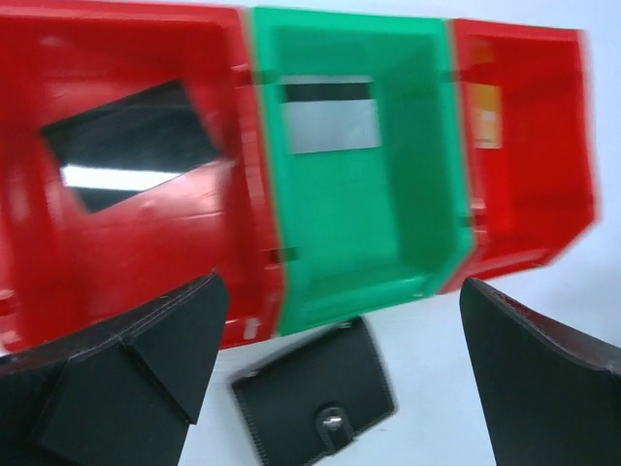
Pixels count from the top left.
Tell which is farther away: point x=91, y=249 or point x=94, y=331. point x=91, y=249
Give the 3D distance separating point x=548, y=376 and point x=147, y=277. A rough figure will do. 24 cm
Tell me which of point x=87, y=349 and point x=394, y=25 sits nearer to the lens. point x=87, y=349
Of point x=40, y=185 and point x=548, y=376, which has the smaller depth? point x=548, y=376
